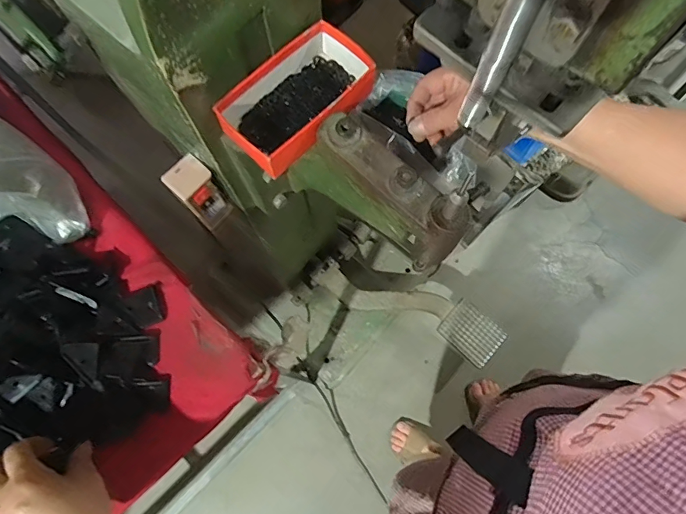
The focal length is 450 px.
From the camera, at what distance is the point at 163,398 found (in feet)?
1.541

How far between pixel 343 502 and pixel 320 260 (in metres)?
0.663

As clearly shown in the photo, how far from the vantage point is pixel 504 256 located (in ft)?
4.586

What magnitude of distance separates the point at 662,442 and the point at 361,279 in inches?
40.70

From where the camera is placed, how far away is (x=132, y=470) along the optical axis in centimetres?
44.7

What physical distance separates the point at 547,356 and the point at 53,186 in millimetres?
1249

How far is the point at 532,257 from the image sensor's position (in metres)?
1.400

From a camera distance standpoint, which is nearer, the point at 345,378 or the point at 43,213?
the point at 43,213

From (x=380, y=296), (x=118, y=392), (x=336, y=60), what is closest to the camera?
(x=118, y=392)

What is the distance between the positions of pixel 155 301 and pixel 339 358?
2.612 feet

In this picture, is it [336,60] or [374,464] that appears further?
[374,464]

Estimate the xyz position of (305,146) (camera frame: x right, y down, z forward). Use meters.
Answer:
(-0.039, -0.113, 0.459)

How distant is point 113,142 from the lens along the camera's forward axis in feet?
5.200

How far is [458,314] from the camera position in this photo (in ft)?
3.932

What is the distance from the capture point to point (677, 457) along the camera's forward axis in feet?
0.737

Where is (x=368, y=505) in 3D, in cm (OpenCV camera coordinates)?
(6.9, 67.2, 121.3)

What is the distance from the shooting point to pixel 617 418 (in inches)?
10.85

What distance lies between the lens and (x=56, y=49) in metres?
0.473

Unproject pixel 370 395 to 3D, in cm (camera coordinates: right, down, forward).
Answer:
(8.0, 39.4, 127.4)

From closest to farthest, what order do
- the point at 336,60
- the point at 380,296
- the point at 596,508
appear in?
the point at 596,508
the point at 336,60
the point at 380,296

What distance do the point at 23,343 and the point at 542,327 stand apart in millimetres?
1254

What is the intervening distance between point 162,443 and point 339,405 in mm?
860

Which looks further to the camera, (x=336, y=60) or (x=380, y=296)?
(x=380, y=296)
